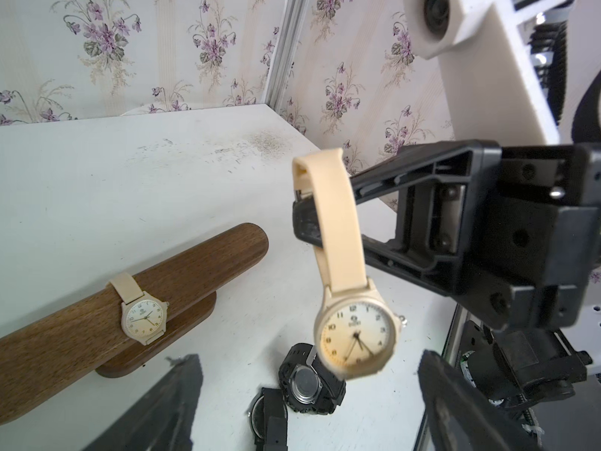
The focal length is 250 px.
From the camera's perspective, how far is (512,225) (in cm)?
9.5

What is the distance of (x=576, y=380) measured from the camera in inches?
10.60

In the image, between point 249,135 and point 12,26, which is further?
point 249,135

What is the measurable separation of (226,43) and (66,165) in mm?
440

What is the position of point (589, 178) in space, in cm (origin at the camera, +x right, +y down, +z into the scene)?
(9.7, -1.5, 7.9)

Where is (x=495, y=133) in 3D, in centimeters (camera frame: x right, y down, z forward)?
(9.4, -4.2, 11.7)

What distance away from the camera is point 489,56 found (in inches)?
4.12

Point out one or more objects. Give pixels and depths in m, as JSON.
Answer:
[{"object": "dark brown wooden stand", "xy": [54, 336], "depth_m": 0.194}, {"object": "cream watch", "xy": [144, 312], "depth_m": 0.220}]

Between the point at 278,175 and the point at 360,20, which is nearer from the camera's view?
the point at 278,175

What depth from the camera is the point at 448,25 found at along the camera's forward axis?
0.339 ft

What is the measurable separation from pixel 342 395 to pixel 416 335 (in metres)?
0.209

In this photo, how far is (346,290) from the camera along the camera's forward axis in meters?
0.092

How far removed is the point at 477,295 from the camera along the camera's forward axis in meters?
0.104

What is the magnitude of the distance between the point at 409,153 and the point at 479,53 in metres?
0.048

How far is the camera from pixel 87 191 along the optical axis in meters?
0.379

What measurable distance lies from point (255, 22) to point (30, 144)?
0.532m

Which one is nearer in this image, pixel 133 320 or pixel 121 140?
pixel 133 320

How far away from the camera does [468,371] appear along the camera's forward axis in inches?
14.79
